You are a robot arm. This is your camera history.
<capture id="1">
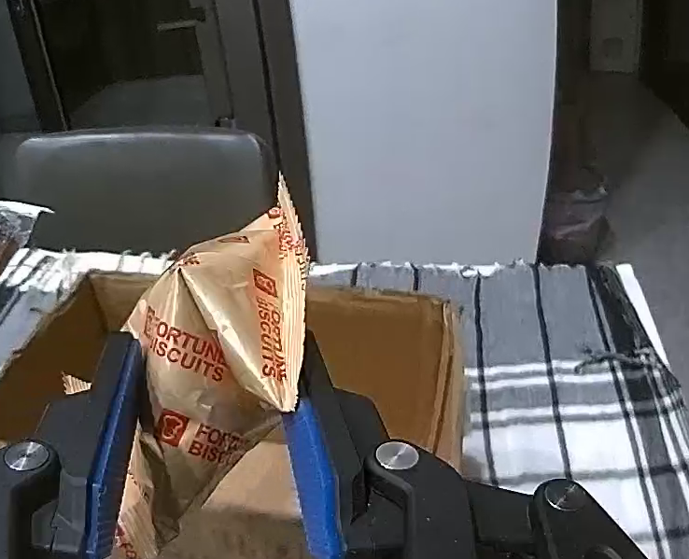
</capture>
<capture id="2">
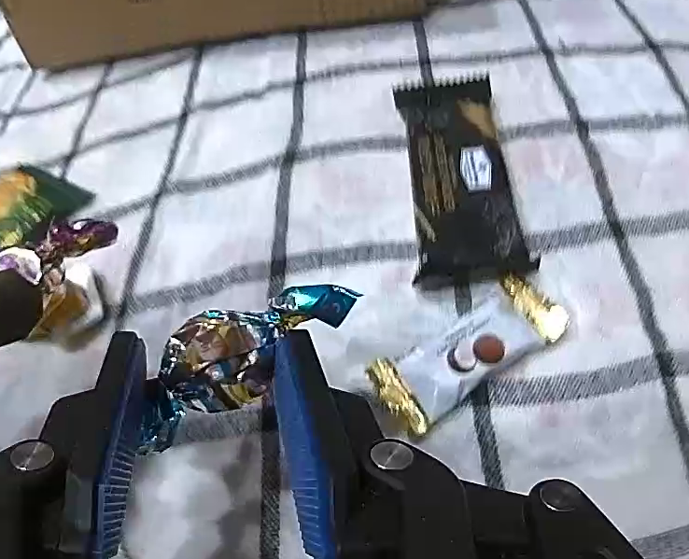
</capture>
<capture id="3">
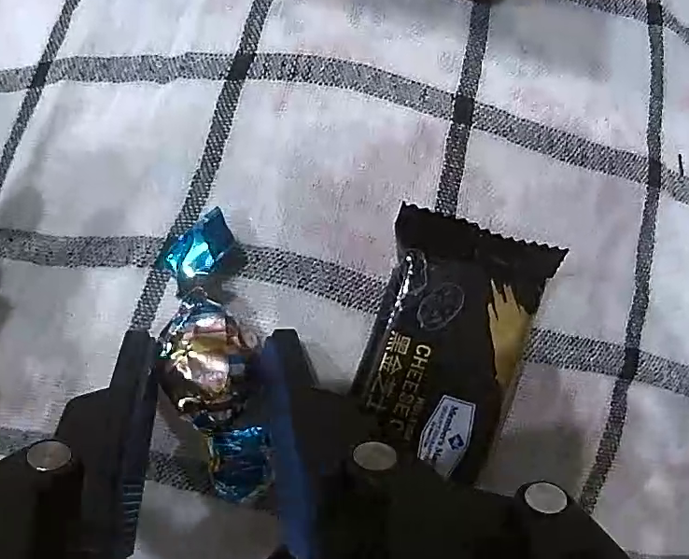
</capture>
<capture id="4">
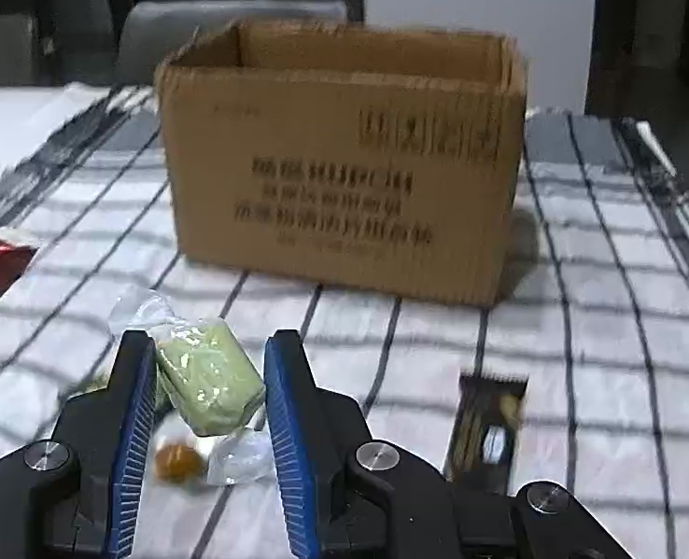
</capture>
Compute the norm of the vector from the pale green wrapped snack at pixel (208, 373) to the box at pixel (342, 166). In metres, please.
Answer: Just about 0.245 m.
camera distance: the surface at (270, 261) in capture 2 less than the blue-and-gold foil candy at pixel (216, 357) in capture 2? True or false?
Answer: false
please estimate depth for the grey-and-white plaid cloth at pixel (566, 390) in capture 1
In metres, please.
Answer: Looks like 0.442 m.
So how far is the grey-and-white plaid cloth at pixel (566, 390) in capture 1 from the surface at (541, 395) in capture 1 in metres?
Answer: I get 0.023 m.
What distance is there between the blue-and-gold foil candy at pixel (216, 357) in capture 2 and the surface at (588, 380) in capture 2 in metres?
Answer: I'd say 0.109 m.
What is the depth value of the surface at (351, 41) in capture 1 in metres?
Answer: Around 1.179 m.
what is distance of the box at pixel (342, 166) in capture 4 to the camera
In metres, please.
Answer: It's 0.343 m away.
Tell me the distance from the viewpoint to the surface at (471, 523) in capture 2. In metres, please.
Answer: I'd estimate 0.074 m.
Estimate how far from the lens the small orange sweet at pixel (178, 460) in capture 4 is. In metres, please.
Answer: Looks like 0.278 m.
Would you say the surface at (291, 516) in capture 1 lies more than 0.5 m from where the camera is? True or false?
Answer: false
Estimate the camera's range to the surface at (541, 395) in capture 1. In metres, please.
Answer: It's roughly 0.442 m from the lens.
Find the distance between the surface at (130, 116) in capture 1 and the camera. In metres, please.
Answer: Around 2.814 m.
